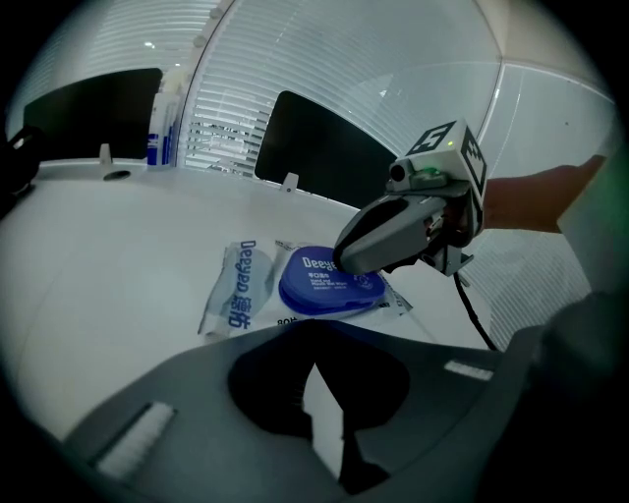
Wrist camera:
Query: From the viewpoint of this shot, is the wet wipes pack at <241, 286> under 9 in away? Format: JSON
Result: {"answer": true}
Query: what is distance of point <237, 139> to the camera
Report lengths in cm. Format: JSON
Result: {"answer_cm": 31.6}
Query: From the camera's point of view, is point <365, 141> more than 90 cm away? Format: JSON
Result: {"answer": false}
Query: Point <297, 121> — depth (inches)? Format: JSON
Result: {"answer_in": 11.8}
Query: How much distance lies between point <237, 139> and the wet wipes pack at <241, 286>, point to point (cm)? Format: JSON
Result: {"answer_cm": 41.1}
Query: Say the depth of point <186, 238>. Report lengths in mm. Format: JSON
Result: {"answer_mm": 138}
